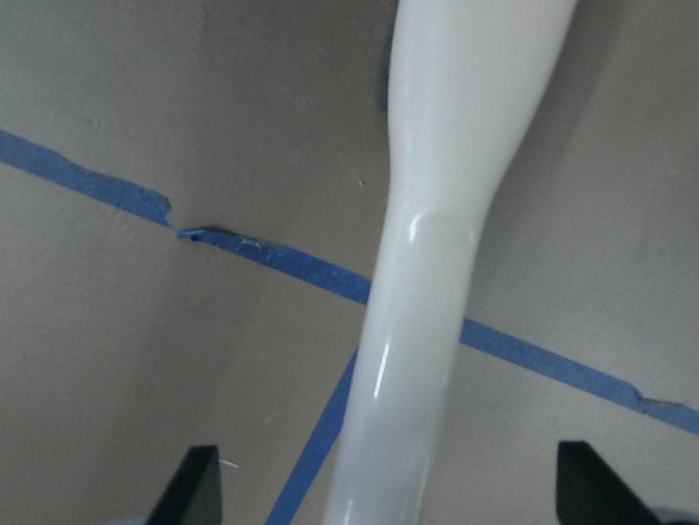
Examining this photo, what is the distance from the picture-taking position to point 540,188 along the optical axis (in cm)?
18.6

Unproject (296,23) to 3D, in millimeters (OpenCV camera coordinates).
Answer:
(-16, -72, 165)

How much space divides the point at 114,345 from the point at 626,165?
0.624ft

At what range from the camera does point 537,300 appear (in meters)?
0.202

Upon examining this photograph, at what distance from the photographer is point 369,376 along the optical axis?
0.141 meters

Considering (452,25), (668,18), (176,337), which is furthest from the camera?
(176,337)

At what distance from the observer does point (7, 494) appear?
224 mm

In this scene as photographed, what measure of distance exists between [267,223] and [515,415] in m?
0.124

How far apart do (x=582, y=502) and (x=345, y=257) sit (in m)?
0.102

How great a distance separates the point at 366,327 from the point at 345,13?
0.094m

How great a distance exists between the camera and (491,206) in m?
0.188

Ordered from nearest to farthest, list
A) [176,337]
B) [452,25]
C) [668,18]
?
1. [452,25]
2. [668,18]
3. [176,337]

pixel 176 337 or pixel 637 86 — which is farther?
pixel 176 337

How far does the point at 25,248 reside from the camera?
187 millimetres

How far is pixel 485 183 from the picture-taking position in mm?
135

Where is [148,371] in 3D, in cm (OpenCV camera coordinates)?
(-7.5, 4.1, 20.7)

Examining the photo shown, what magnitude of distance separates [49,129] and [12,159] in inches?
0.64

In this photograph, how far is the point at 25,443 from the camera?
216 mm

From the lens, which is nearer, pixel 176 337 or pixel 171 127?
pixel 171 127

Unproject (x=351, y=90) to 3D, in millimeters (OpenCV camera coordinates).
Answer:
(1, -54, 173)

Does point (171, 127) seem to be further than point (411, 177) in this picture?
Yes

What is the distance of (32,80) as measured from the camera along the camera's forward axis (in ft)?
0.550

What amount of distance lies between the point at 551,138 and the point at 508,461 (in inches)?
5.18
